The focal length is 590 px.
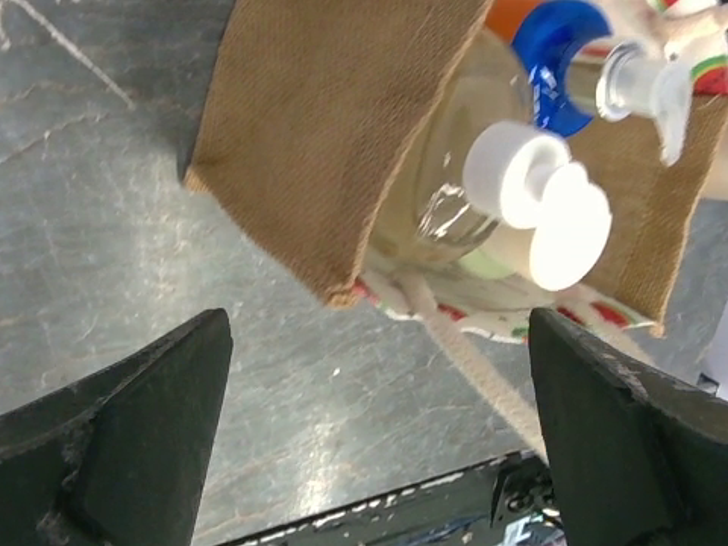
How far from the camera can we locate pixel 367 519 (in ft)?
1.620

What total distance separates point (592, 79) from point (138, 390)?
18.0 cm

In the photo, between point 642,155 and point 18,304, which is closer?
point 18,304

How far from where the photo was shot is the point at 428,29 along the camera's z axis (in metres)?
0.190

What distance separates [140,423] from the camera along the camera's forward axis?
9.8 centimetres

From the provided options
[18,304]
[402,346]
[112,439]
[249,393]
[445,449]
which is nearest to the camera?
[112,439]

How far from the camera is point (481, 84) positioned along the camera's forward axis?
0.187m

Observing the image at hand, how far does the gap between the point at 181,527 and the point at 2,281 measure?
8.42 inches

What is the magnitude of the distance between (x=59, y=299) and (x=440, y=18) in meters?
0.226

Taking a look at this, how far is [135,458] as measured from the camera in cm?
9.7

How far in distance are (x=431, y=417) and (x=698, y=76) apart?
1.042 feet

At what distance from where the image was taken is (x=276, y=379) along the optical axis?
0.387m

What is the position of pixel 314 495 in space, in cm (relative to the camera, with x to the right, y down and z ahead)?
(-3.6, 16.4, 44.9)

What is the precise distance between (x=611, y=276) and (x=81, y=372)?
0.954ft

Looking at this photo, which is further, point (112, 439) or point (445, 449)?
point (445, 449)

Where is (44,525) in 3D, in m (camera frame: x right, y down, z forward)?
(-0.038, 0.030, 0.072)

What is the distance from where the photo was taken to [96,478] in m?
0.084

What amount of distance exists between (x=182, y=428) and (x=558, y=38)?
0.610 ft

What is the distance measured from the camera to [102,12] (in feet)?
0.838

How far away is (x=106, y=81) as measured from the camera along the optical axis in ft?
0.876

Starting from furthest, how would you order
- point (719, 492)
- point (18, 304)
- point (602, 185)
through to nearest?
point (602, 185) > point (18, 304) > point (719, 492)

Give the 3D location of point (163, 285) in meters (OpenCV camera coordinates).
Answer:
(-0.107, 0.007, 0.321)

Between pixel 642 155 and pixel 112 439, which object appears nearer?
pixel 112 439
